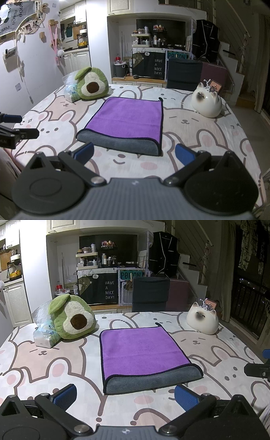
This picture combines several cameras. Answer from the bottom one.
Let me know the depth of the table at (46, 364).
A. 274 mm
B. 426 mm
B. 426 mm
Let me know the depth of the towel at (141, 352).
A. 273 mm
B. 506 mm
B. 506 mm
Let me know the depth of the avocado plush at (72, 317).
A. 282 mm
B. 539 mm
B. 539 mm
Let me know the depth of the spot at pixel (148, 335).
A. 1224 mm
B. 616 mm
B. 616 mm
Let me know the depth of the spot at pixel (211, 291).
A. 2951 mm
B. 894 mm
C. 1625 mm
A. 2951 mm
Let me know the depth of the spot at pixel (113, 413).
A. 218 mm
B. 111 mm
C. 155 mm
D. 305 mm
D. 305 mm
